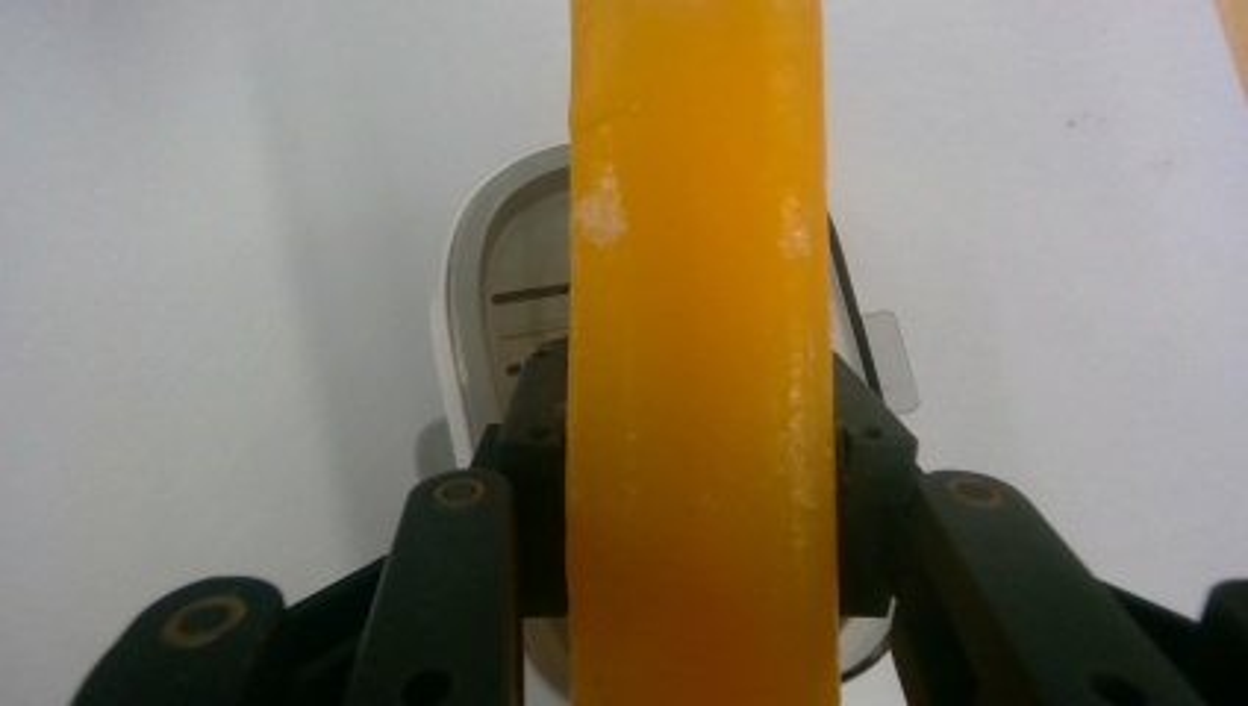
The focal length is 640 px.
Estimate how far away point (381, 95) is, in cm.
19.2
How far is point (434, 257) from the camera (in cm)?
18.7
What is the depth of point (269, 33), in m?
0.193
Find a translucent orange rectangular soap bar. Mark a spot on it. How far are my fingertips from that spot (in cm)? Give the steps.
Where the fingertips would meet: at (673, 389), depth ≈ 11.2 cm
Translucent orange rectangular soap bar: at (699, 392), depth ≈ 6.9 cm
Forward = object depth − fingertip depth = 6.9 − 11.2 = -4.3 cm
Right of the fingertips ≈ -0.1 cm
Down from the fingertips ≈ -0.2 cm
Total distance = √(forward² + right² + down²) = √((-4.3)² + (-0.1)² + (-0.2)²) = 4.3 cm
